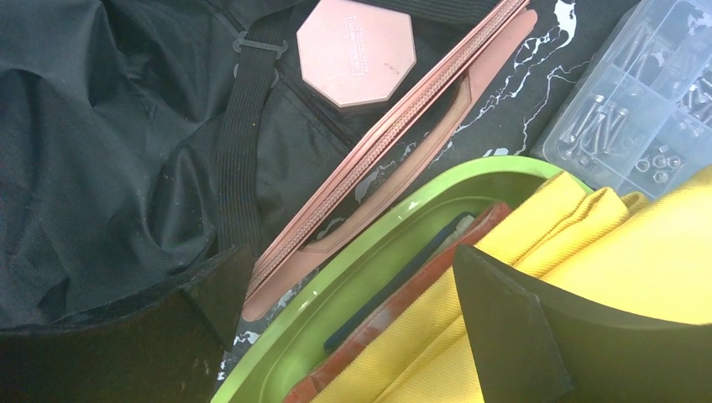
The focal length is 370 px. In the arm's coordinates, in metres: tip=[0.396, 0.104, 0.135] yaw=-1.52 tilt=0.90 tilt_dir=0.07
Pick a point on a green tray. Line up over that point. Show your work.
Green tray: at (488, 180)
Spot straight below the gripper: (354, 244)
Gap right in the image ≈ 0.075 m
Gap up in the image ≈ 0.033 m
Image right, in the arm's axes = (cos(yaw), sin(yaw)) = (cos(-1.52), sin(-1.52)) = (0.051, -0.999)
Image up, in the arm's axes = (-sin(yaw), cos(yaw)) = (0.999, 0.051)
Move = gap right * image right + gap up * image up = 0.075 * (0.051, -0.999) + 0.033 * (0.999, 0.051) = (0.037, -0.073) m
New position = tip + move = (0.396, 0.104) + (0.037, -0.073) = (0.433, 0.031) m
Distance to move = sqrt(0.037^2 + (-0.073)^2) = 0.082 m
Already lined up (within 0.02 m)? 0.082 >= 0.02, so no
